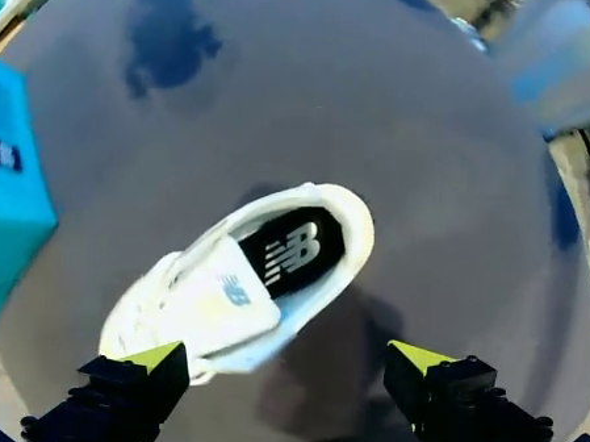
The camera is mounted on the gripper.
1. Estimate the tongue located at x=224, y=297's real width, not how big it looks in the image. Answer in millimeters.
56 millimeters.
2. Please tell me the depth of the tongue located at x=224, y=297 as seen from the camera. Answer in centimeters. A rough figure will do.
17 centimeters.
